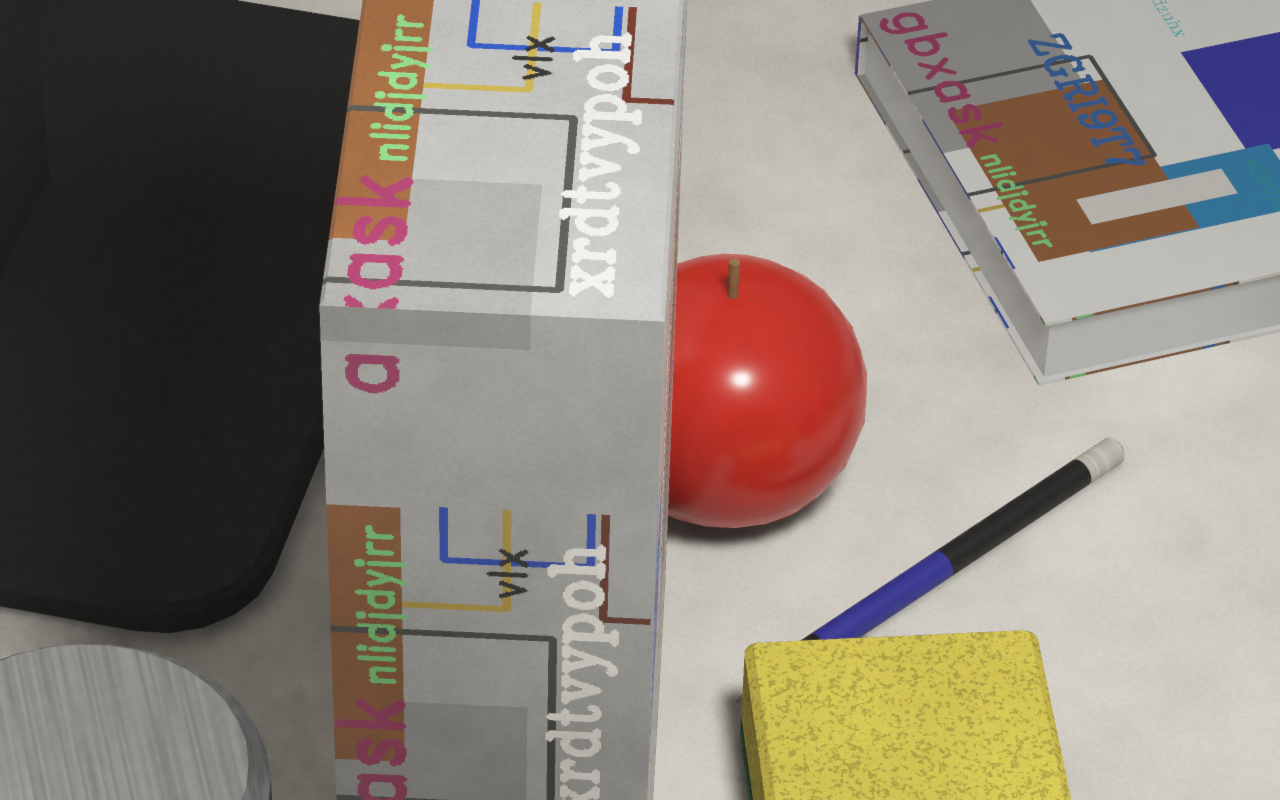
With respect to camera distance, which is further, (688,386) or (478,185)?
(688,386)

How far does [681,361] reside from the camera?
1.034 meters

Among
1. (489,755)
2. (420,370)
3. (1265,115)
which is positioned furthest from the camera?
(1265,115)

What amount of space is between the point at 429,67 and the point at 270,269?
28.4 centimetres

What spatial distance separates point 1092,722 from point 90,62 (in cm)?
32.6

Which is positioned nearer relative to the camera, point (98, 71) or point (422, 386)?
point (422, 386)

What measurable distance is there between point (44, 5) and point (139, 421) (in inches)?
6.35

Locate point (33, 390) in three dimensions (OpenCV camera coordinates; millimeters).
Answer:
(-144, -2, 1086)

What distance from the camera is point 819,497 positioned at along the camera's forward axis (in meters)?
1.080

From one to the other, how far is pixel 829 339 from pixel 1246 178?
0.148 meters

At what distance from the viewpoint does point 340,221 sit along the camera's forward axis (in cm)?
81.0

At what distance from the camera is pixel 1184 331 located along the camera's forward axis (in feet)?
3.664

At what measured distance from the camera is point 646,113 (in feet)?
2.736

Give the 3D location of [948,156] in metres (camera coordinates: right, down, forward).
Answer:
(0.077, -0.061, 1.140)

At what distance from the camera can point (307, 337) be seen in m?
1.102

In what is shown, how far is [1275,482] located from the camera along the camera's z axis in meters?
1.088

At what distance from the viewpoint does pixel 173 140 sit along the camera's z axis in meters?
1.155
